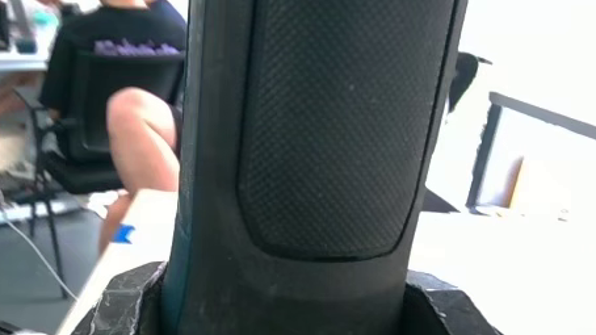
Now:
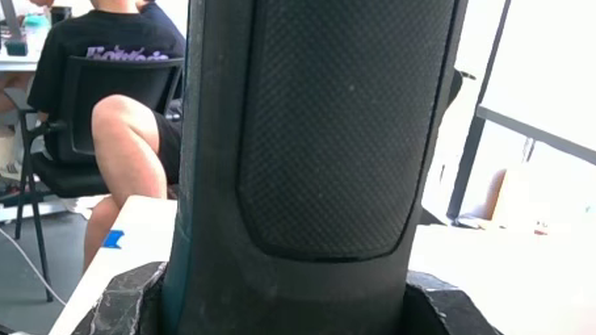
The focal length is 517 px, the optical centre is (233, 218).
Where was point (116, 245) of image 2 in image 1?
[126, 239]
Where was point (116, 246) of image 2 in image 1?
[126, 241]
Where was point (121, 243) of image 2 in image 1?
[131, 238]
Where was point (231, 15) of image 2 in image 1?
on the gripper
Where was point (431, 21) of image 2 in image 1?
on the gripper
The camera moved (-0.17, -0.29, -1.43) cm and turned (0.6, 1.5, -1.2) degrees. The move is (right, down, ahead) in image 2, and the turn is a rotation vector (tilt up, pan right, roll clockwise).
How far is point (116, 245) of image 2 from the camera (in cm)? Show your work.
Match in image 1: (126, 239)
Lens distortion: small
Without the rotation = (126, 239) rotated by (-0.6, -1.5, 1.2) degrees = (111, 242)
Disparity in x = 111 - 116 = -5 px, too small to triangulate
Estimated depth: about 57.4 cm
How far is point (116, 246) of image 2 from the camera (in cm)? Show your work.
Match in image 1: (126, 241)
Lens distortion: small
Without the rotation = (126, 241) rotated by (-0.6, -1.5, 1.2) degrees = (111, 244)
Disparity in x = 111 - 116 = -5 px, too small to triangulate
Estimated depth: about 57.0 cm
